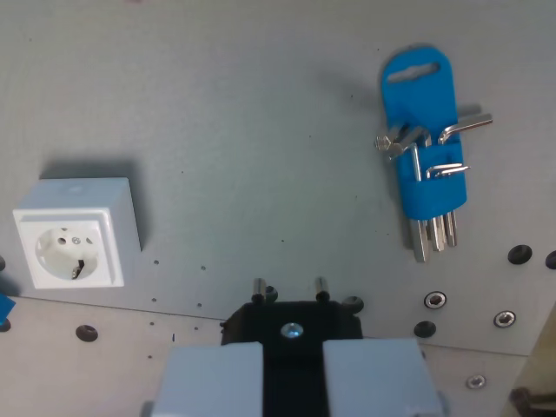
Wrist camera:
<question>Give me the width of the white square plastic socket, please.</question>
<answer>2.9 inches</answer>
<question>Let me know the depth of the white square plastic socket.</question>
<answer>12.9 inches</answer>
